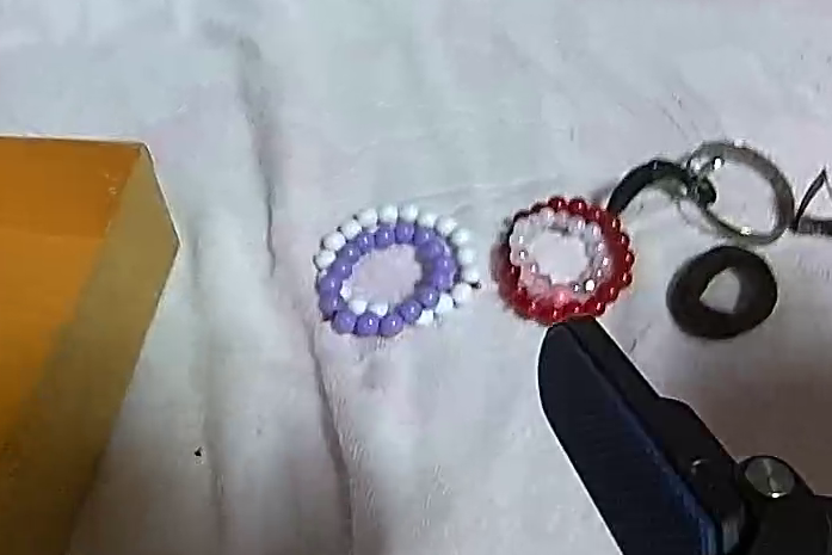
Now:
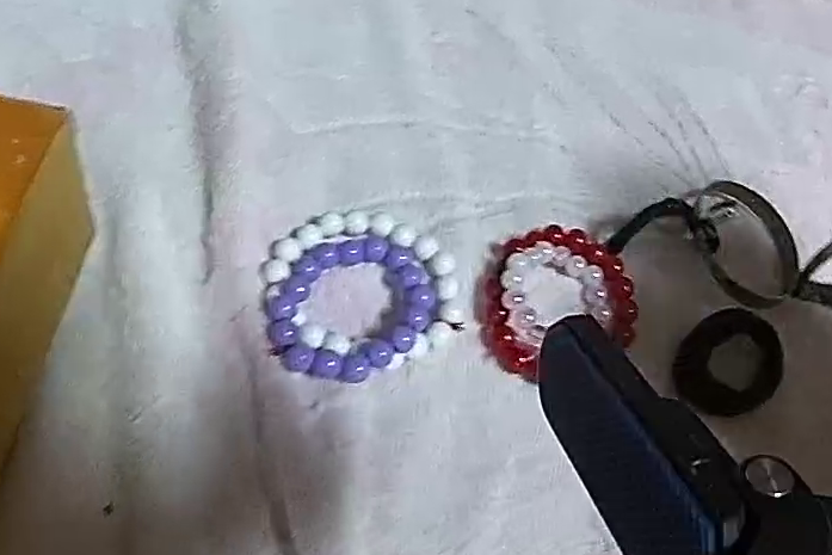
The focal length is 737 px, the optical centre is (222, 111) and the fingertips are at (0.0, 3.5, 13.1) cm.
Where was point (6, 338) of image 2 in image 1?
[100, 339]
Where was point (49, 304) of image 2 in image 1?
[140, 308]
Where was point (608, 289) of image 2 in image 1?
[606, 242]
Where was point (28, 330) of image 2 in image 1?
[121, 330]
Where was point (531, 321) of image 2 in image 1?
[536, 272]
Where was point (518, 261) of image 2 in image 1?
[523, 226]
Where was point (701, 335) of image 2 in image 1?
[694, 271]
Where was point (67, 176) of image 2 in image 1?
[149, 200]
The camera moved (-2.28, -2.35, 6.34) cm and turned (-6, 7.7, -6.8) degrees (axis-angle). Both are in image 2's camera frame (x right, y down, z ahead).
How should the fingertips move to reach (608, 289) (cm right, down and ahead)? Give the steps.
Match in image 1: (606, 242)
Lens distortion: large, but it mostly cancels out here
With the camera's turn undone = (606, 242) rotated by (6, -7.7, 6.8) degrees = (471, 194)
Shift in x = 471 - 608 = -137 px
Pixels from centre = 471 - 222 = 249 px
Depth = (focal length * move right - pixels from centre * move ahead) / shift = (737 * (-2.28) - 249 * 6.34) / (-137) = (-1680.36 - 1578.66) / (-137) = -3259.02 / (-137) = 23.8 cm
Right of the camera ~ 14.2 cm
Down from the camera ~ 6.5 cm
From the fingertips = (right, down, depth) - fingertips = (14.2, 6.5, 23.8) - (0.0, 3.5, 13.1) = (14.2, 3.0, 10.7) cm
Between the fingers? no
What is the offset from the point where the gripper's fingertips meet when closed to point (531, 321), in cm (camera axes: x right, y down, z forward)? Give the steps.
Match in image 1: (536, 272)
Lens distortion: large, but it mostly cancels out here
With the camera's turn undone = (536, 272) rotated by (6, -7.7, 6.8) degrees = (405, 215)
Shift in x = 405 - 531 = -126 px
Pixels from centre = 405 - 222 = 183 px
Depth = (focal length * move right - pixels from centre * move ahead) / shift = (737 * (-2.28) - 183 * 6.34) / (-126) = (-1680.36 - 1160.22) / (-126) = -2840.58 / (-126) = 22.5 cm
Right of the camera ~ 10.4 cm
Down from the camera ~ 7.1 cm
From the fingertips = (right, down, depth) - fingertips = (10.4, 7.1, 22.5) - (0.0, 3.5, 13.1) = (10.4, 3.6, 9.4) cm
Between the fingers? no
